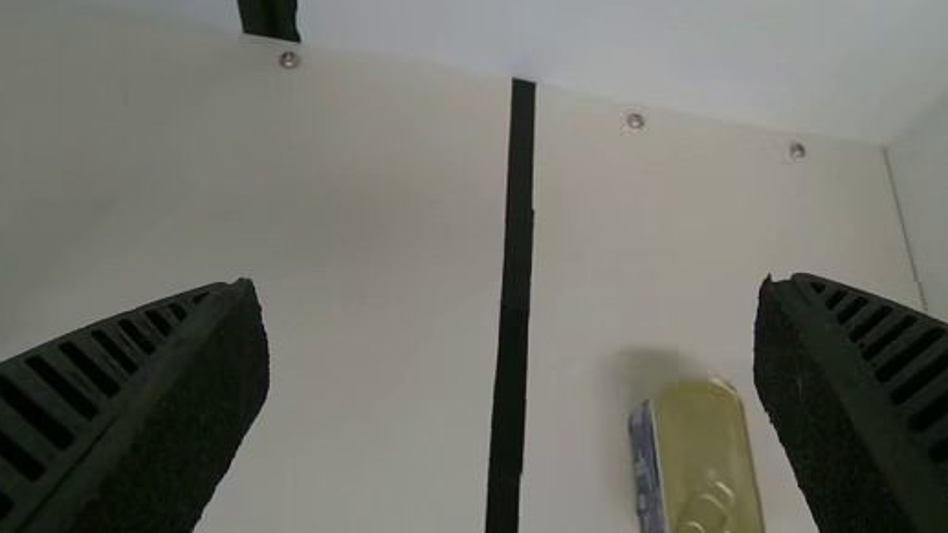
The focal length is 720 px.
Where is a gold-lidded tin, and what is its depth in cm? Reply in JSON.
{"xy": [710, 464], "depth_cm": 38.9}
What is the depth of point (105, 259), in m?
0.41
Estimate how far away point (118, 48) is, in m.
0.48
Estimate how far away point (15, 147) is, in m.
0.43
